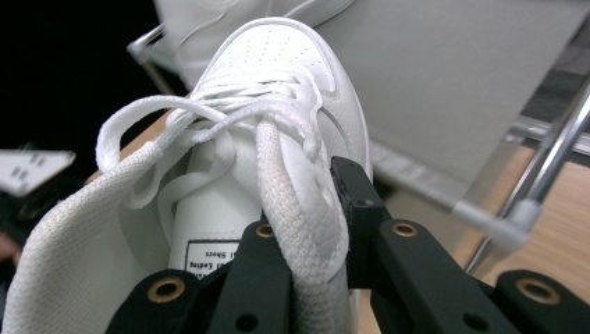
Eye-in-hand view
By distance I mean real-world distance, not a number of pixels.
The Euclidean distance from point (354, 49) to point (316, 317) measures 29.5cm.
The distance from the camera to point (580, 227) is 31.7cm.
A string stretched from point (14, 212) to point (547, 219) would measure 56.3cm.
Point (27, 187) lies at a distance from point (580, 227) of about 57.0cm.
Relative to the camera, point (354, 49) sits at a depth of 30.9cm.
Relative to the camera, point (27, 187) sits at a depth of 29.9cm.
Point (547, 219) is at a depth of 32.9cm.
